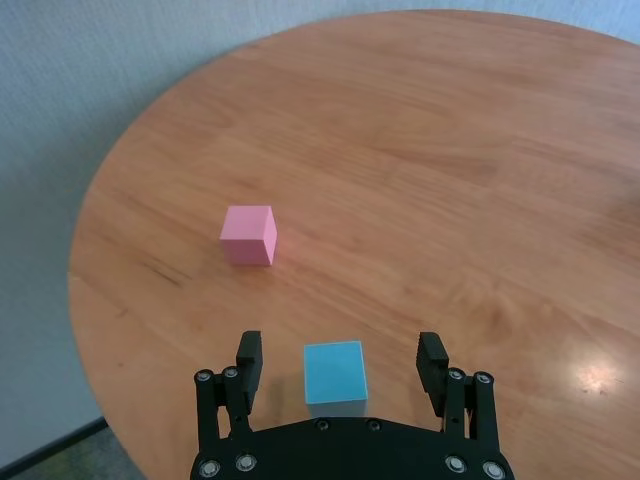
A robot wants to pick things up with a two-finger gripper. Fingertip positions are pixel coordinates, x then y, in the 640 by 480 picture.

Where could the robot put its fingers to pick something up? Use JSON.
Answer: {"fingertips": [[217, 242], [289, 244]]}

